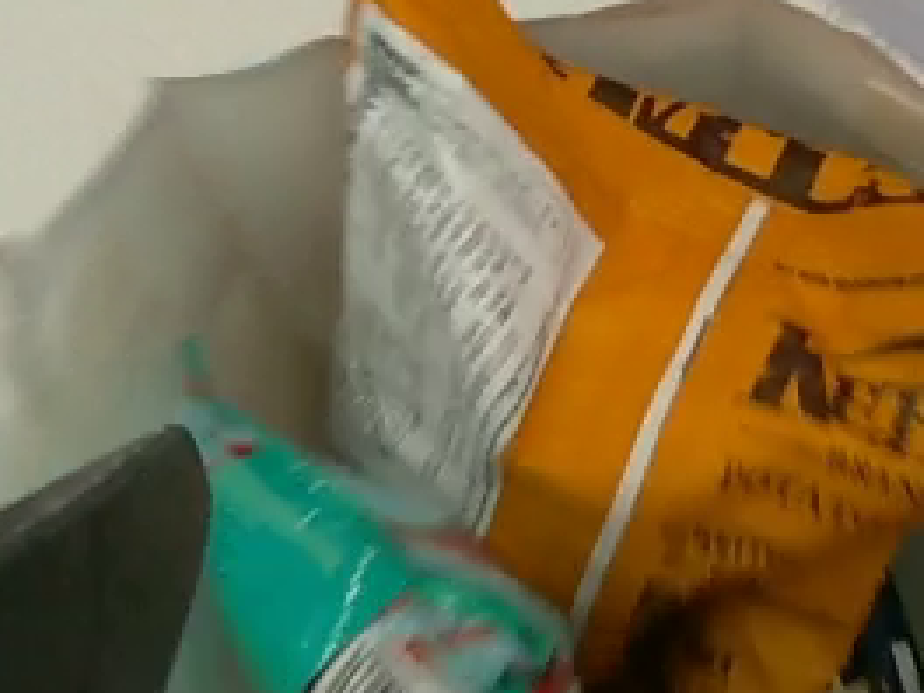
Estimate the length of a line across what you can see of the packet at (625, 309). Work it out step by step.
Physical size ≈ 12.0 cm
Endpoints: (355, 63), (891, 551)
Size in the image = √((891 - 355)² + (551 - 63)²) = 725 px
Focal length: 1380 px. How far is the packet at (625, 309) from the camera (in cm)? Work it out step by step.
Depth = focal length · physical size / size in the image = 1380 · 12.0 / 725 = 22.8 cm
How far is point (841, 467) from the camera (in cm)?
21.1
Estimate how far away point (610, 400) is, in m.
0.218
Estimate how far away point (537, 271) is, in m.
0.223
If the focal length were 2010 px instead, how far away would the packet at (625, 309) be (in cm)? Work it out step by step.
Depth = focal length · physical size / size in the image = 2010 · 12.0 / 725 = 33.3 cm
